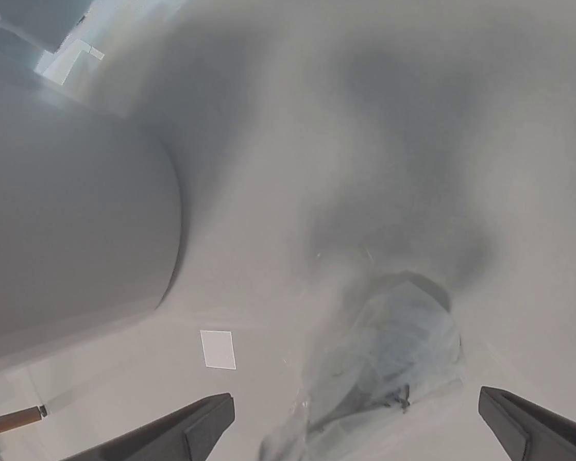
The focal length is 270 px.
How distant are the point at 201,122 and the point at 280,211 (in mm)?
105

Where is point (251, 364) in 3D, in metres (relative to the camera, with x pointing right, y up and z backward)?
(-0.030, -0.094, -0.179)

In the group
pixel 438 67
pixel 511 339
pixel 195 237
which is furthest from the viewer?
pixel 195 237

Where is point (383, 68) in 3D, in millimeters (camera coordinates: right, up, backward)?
(59, 115, -164)

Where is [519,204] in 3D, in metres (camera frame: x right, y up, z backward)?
(0.141, 0.021, -0.126)

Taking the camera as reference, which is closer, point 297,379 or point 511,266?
point 511,266

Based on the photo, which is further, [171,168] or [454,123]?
[171,168]

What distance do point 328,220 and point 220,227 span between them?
0.267 feet

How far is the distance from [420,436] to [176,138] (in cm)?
29.5

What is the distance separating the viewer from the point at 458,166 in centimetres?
14.2

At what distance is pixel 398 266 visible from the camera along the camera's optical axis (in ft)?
0.488

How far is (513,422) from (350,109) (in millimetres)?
185

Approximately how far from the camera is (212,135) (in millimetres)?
208

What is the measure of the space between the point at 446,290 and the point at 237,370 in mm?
158

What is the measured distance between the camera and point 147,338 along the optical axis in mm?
224

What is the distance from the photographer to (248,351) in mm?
181

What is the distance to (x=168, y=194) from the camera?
7.96 inches

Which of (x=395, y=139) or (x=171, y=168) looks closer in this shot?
(x=395, y=139)

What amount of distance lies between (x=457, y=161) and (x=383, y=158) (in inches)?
1.87

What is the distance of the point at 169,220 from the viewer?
0.199 meters

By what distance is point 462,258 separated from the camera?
136mm

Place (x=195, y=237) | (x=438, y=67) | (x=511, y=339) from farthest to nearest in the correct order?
1. (x=195, y=237)
2. (x=438, y=67)
3. (x=511, y=339)

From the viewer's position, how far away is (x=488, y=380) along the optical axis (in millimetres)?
122
